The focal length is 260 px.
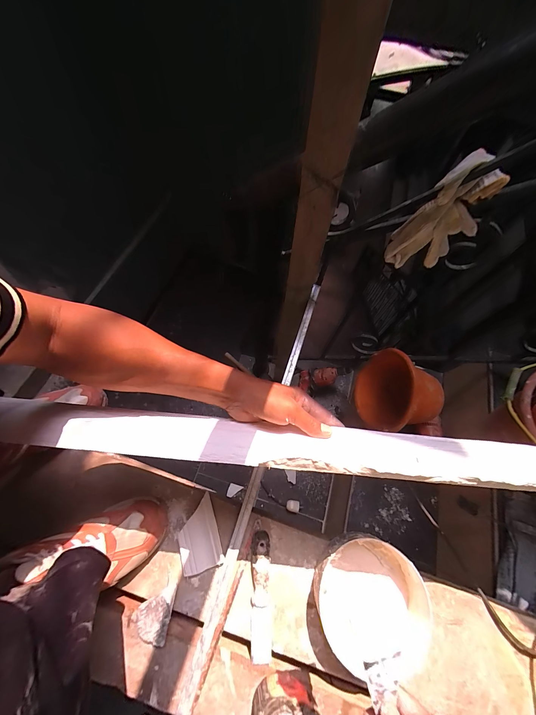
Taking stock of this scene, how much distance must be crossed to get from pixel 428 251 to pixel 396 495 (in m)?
0.700

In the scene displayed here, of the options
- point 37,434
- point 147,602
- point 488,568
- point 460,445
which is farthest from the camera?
point 488,568

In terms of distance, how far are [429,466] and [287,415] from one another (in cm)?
18.7

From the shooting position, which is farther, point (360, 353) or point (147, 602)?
point (360, 353)

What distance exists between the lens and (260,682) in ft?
1.391

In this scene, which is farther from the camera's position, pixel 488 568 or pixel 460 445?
pixel 488 568

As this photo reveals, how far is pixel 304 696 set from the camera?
391 mm

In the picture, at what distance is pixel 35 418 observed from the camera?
337 millimetres

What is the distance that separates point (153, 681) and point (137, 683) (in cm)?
2.5

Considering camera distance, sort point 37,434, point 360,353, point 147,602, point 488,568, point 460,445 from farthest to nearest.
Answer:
1. point 360,353
2. point 488,568
3. point 147,602
4. point 460,445
5. point 37,434

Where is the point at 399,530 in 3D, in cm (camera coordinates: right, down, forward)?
(39.0, 51.2, 75.9)

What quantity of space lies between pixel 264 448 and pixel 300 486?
0.750 m

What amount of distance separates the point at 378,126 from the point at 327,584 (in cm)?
72.1

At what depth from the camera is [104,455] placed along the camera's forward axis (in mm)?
535

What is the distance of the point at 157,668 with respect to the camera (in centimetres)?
41.8

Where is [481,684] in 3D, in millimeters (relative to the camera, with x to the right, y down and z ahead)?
(361, 554, 435)

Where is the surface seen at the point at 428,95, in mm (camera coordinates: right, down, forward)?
(203, -330, 324)

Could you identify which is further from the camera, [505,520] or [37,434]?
[505,520]

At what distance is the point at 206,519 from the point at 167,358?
34.8cm

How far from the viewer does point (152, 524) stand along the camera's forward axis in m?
0.441

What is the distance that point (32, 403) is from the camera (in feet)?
1.200

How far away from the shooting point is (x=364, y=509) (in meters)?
0.785

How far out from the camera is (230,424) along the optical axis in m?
0.354
